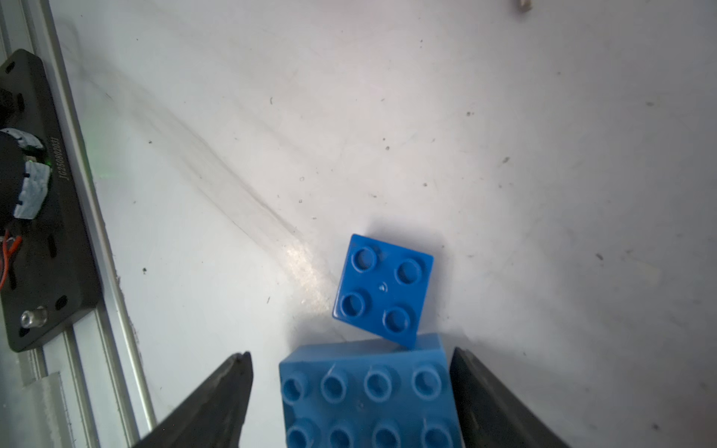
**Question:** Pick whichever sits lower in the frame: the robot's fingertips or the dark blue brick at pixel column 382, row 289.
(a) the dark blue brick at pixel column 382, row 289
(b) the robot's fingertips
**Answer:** (b) the robot's fingertips

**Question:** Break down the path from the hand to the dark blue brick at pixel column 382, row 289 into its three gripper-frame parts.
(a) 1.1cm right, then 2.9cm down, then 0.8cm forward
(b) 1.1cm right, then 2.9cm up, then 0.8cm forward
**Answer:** (b) 1.1cm right, then 2.9cm up, then 0.8cm forward

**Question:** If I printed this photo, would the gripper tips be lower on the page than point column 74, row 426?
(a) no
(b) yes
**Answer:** (a) no

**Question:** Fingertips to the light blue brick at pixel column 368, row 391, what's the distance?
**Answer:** 1.5cm

